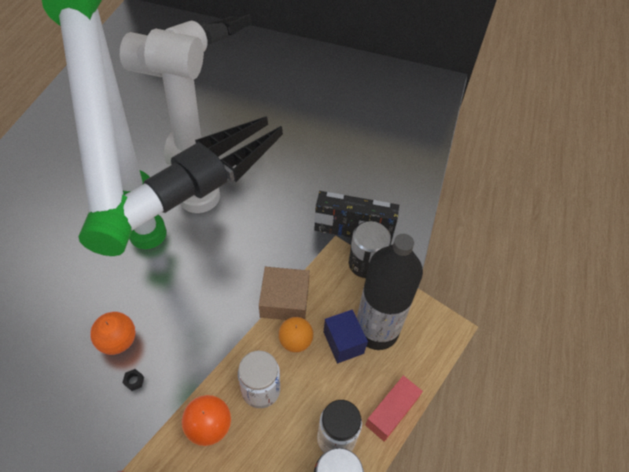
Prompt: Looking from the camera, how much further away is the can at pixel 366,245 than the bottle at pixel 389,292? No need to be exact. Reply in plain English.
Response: Depth difference is 19 cm.

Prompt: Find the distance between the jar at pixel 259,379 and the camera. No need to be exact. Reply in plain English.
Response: Close to 90 cm.

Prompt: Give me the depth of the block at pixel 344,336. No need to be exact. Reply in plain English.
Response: About 100 cm from the camera.

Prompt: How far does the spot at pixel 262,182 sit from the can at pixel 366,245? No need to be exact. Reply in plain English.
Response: Roughly 35 cm in a straight line.

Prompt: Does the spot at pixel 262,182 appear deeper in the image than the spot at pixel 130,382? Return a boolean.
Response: true

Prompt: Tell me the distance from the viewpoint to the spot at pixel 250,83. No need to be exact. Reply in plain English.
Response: It's about 147 cm away.

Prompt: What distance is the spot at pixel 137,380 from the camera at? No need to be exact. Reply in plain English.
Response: The depth is 99 cm.

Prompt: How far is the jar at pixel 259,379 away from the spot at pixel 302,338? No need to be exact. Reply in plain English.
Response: Approximately 13 cm.

